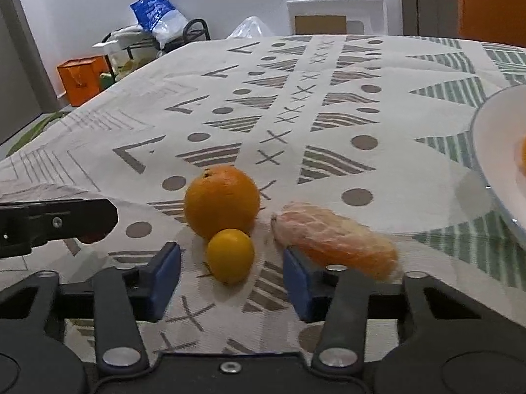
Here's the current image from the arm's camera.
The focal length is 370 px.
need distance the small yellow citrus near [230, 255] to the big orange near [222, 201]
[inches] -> 1.2 in
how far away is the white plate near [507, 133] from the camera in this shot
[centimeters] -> 18.4 cm
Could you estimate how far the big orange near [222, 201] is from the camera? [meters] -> 0.192 m
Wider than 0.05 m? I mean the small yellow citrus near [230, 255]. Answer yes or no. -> No
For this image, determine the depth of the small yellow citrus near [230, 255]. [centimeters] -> 17.2 cm
